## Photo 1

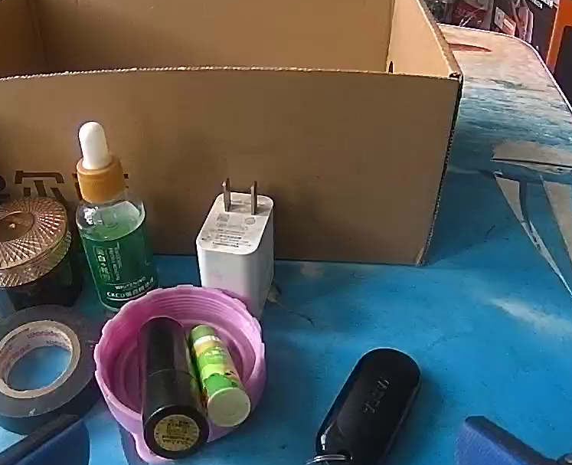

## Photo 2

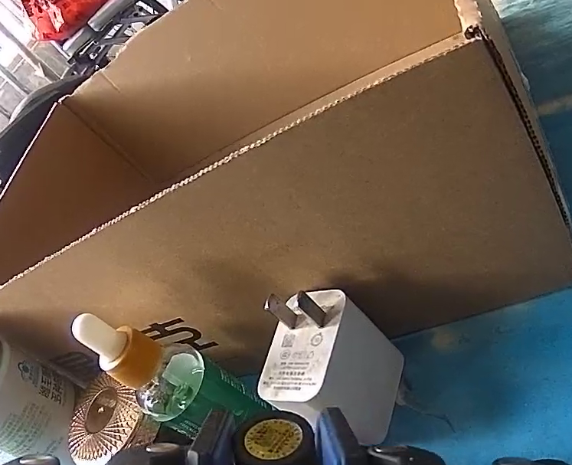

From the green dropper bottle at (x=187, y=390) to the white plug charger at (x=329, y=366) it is 6 centimeters.
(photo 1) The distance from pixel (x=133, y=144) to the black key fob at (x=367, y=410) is 16 centimeters.
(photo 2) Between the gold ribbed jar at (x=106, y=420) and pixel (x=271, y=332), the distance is 9 centimeters.
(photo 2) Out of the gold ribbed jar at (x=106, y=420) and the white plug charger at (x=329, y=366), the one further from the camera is the gold ribbed jar.
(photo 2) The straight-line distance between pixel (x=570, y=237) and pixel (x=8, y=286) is 23 centimeters.
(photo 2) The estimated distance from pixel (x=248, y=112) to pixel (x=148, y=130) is 8 centimeters.
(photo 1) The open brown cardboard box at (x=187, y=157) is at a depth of 27 centimeters.
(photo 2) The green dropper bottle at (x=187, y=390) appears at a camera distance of 21 centimeters.
